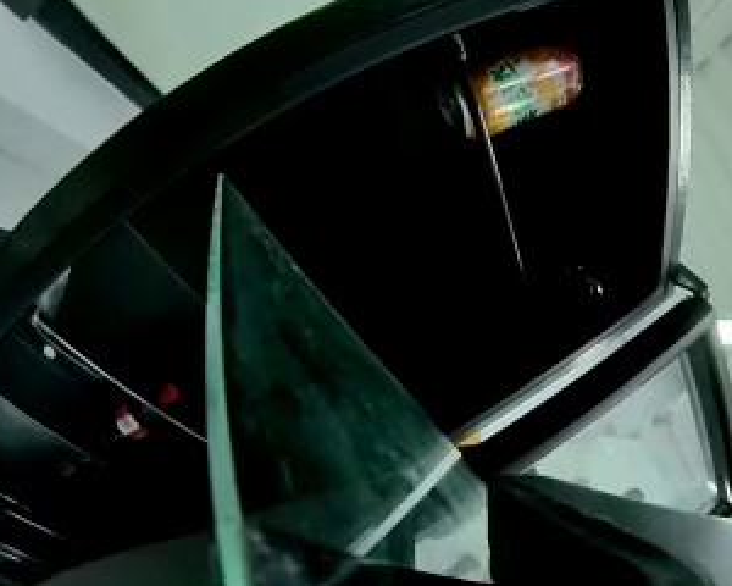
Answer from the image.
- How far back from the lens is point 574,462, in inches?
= 13.5
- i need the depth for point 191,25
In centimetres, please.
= 70.4
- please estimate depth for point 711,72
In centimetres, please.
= 129.1
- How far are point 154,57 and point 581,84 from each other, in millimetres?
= 897
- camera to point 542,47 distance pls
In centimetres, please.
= 23.8
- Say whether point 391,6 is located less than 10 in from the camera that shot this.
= yes
